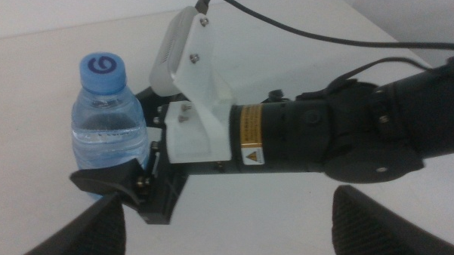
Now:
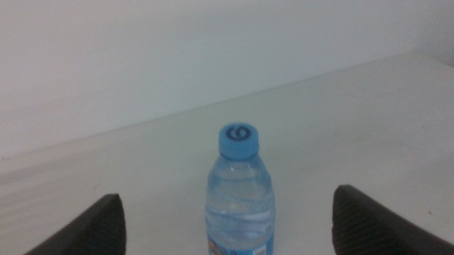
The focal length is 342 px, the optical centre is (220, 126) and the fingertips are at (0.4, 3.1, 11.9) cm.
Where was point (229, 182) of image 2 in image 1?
[95, 115]
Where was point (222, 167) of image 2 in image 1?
[87, 101]
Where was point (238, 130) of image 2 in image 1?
[101, 62]
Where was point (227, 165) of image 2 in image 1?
[93, 99]
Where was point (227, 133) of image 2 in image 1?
[88, 64]
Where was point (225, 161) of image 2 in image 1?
[90, 95]
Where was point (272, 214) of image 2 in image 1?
[145, 138]
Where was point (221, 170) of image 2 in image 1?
[86, 104]
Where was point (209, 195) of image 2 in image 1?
[75, 129]
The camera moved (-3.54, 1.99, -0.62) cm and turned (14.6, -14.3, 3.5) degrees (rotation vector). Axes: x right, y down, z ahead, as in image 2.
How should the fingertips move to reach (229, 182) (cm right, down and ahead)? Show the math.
Same point in image 1: (95, 115)
Lens distortion: small
Corrected for the turn = (95, 115) rotated by (-14.6, 14.3, -3.5) degrees = (186, 207)
Parallax in x = 186 - 229 = -43 px
Pixels from centre = 186 - 220 = -34 px
Depth = (focal length * move right - pixels from centre * move ahead) / parallax = (342 * (-3.54) - (-34) * (-0.62)) / (-43) = (-1210.68 - 21.08) / (-43) = -1231.76 / (-43) = 28.6 cm
Right of the camera = (x - centre x) * depth / focal length = (229 - 220) * 28.6 / 342 = 0.8 cm
Down from the camera = (y - centre y) * depth / focal length = (182 - 126) * 28.6 / 342 = 4.7 cm
Offset = (right, down, depth) - fingertips = (0.8, 4.7, 28.6) - (0.4, 3.1, 11.9) = (0.4, 1.6, 16.7) cm
Between the fingers? no
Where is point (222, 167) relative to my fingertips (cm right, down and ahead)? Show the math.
Same point in image 1: (87, 101)
Lens distortion: small
Corrected for the turn = (87, 101) rotated by (-14.6, 14.3, -3.5) degrees = (179, 193)
Parallax in x = 179 - 222 = -43 px
Pixels from centre = 179 - 220 = -41 px
Depth = (focal length * move right - pixels from centre * move ahead) / parallax = (342 * (-3.54) - (-41) * (-0.62)) / (-43) = (-1210.68 - 25.42) / (-43) = -1236.1 / (-43) = 28.7 cm
Right of the camera = (x - centre x) * depth / focal length = (222 - 220) * 28.7 / 342 = 0.2 cm
Down from the camera = (y - centre y) * depth / focal length = (167 - 126) * 28.7 / 342 = 3.4 cm
Offset = (right, down, depth) - fingertips = (0.2, 3.4, 28.7) - (0.4, 3.1, 11.9) = (-0.2, 0.3, 16.8) cm
Between the fingers? no
